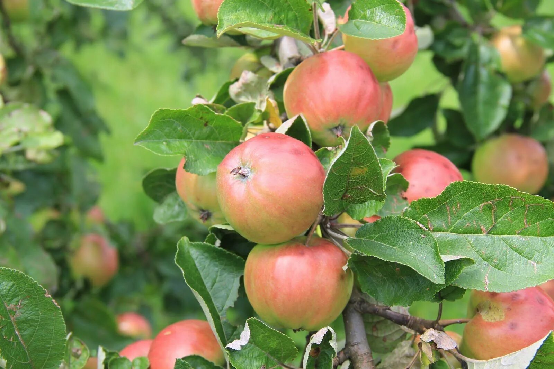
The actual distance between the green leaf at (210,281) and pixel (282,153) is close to 112 millimetres.
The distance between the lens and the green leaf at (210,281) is 582 millimetres.
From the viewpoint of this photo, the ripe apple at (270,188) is 519 millimetres away.
